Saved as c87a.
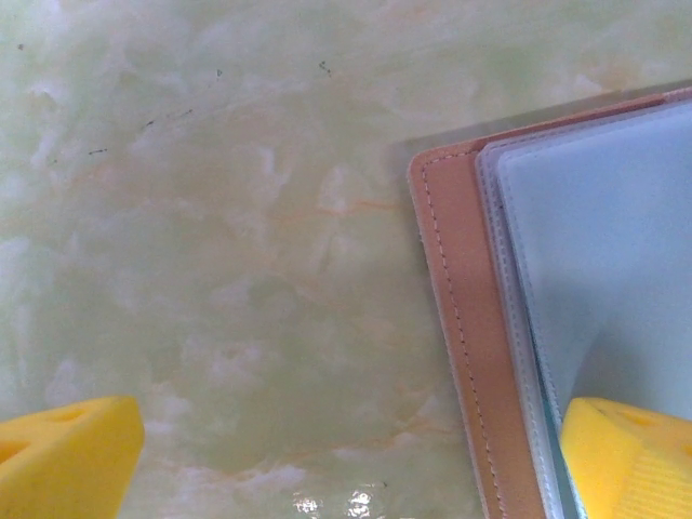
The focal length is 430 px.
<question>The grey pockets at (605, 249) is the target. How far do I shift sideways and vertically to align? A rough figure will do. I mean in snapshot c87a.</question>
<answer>58 mm to the right; 27 mm up.</answer>
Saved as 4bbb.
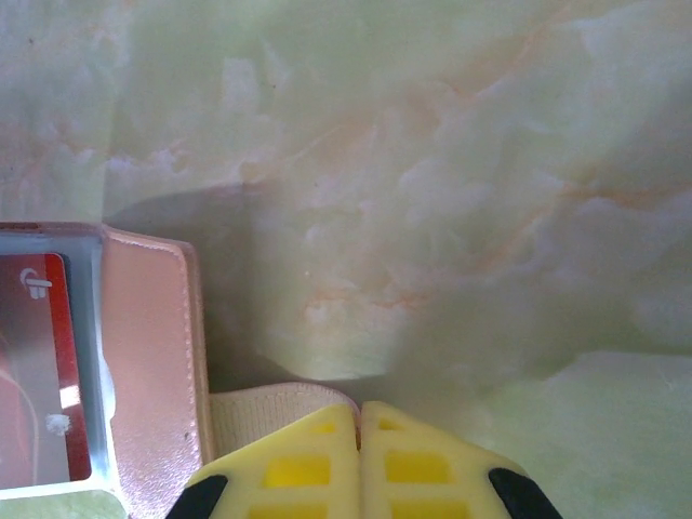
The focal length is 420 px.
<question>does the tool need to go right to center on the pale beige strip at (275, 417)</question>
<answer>No.</answer>
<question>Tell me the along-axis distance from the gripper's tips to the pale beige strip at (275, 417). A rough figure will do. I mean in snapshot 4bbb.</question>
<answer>About 18 mm.</answer>
